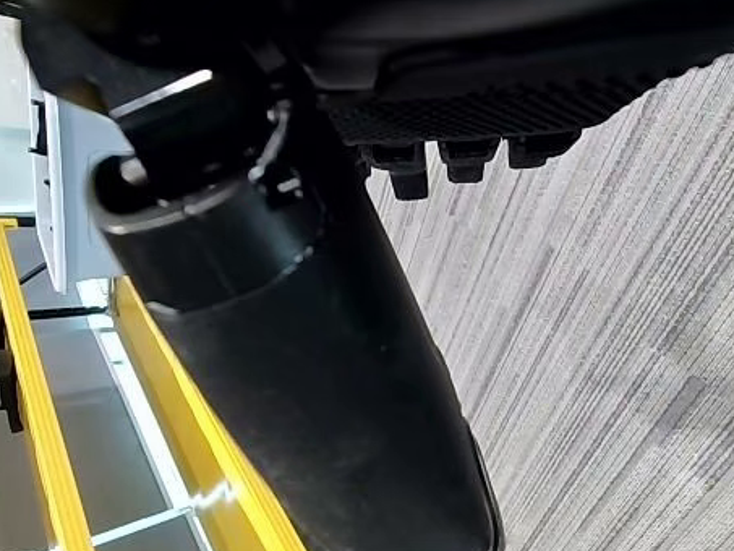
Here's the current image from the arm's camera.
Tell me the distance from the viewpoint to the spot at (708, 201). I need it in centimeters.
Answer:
56.4
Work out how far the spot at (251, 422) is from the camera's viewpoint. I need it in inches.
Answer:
2.9
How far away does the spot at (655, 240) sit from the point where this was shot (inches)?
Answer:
24.1
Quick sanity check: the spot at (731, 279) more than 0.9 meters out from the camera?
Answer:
No
